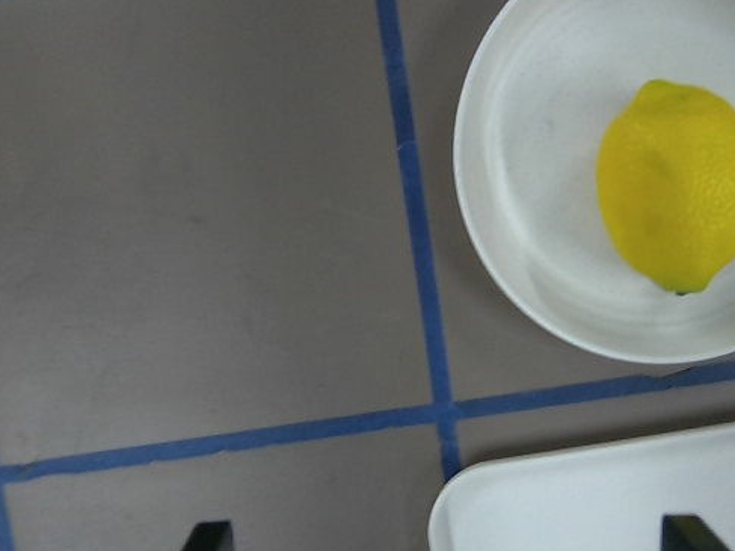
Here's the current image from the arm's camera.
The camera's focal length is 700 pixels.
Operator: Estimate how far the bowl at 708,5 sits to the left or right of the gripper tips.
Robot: 0.135 m right
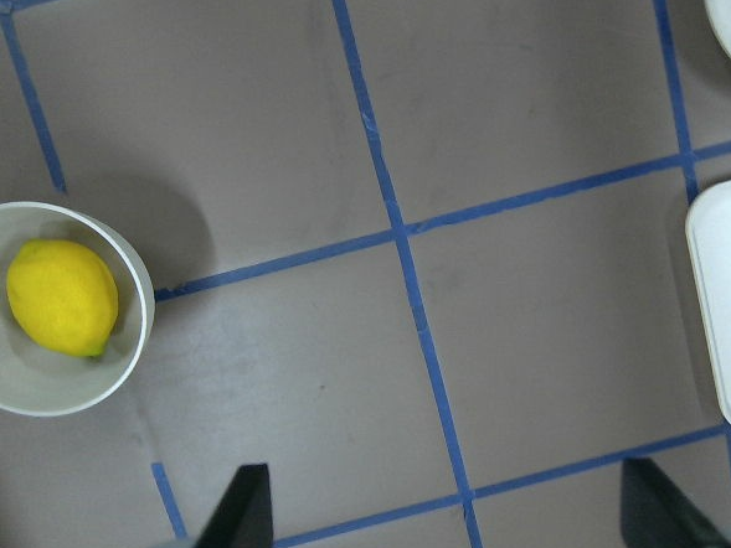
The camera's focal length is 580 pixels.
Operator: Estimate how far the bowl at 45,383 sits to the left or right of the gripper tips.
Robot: 0.288 m left
